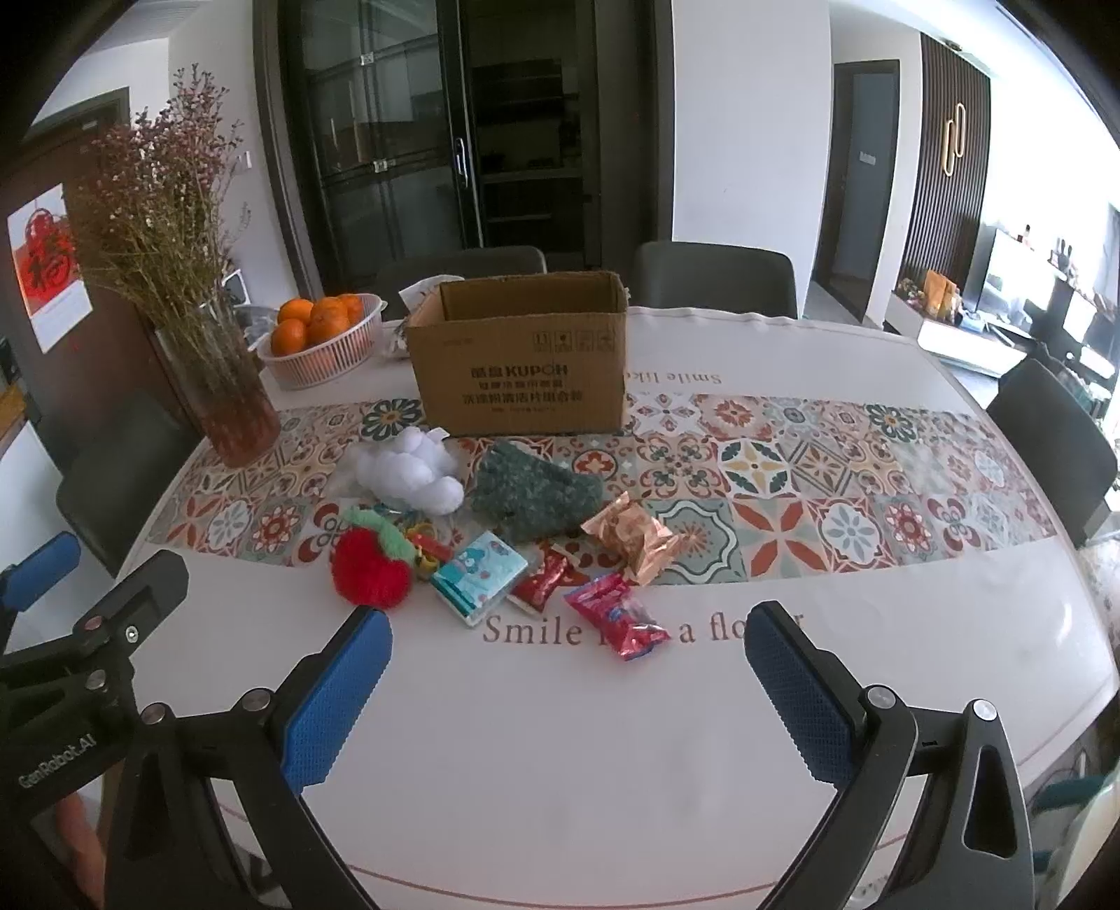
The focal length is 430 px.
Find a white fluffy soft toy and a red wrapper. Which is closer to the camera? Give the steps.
White fluffy soft toy: at (410, 469), depth ≈ 40.6 cm
Red wrapper: at (604, 601), depth ≈ 33.1 cm
Compare the depths: 33.1 < 40.6
Closer to the camera: red wrapper
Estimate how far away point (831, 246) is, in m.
2.803
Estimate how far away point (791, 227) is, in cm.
127.5
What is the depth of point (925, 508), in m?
0.395
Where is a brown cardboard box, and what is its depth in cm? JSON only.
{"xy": [515, 355], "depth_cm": 43.0}
